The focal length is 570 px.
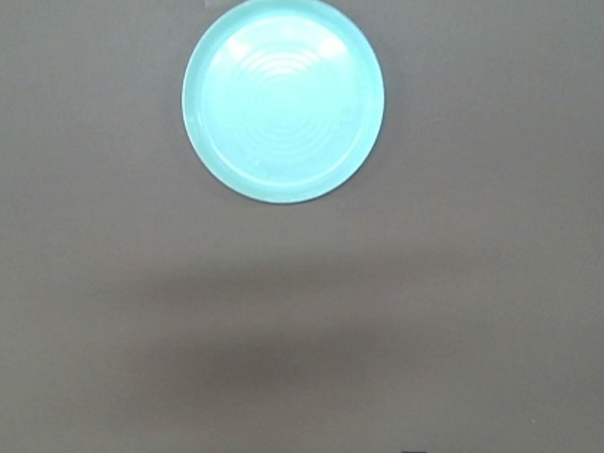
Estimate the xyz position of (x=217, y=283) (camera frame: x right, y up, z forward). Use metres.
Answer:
(-0.085, -0.058, 0.566)

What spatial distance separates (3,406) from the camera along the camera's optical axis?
1.902 ft

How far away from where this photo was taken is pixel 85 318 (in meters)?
0.567

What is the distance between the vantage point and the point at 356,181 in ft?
1.820

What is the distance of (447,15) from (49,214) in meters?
0.422

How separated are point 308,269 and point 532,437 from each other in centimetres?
30.5

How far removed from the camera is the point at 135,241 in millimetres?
555

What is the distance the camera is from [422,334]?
58.5cm

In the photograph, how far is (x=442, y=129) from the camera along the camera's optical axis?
0.549 m

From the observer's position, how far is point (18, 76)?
52.3 centimetres

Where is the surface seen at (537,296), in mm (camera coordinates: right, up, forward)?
(236, -71, 582)

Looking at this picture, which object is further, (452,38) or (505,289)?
(505,289)

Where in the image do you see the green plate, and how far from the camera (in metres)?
(283, 97), 0.536 metres

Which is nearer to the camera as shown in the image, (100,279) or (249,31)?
(249,31)

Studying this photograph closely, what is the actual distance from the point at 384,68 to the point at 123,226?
0.292m

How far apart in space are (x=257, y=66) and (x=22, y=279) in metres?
0.315

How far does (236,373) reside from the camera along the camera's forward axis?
0.584m
